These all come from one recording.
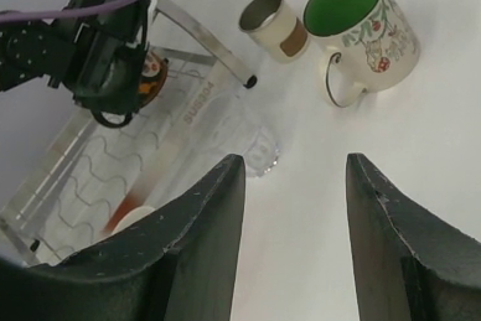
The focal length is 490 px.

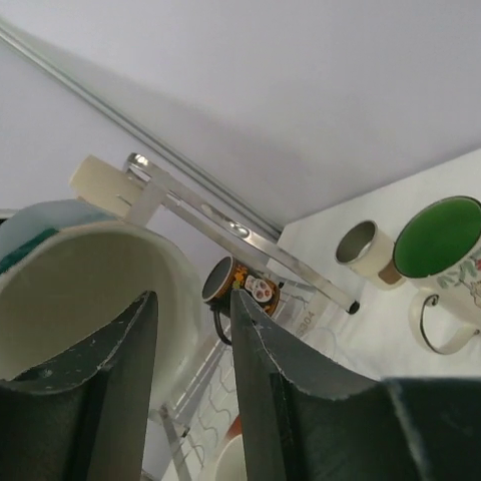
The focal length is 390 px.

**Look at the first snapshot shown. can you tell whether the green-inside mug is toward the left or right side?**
Right.

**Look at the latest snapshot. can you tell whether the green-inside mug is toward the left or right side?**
Right.

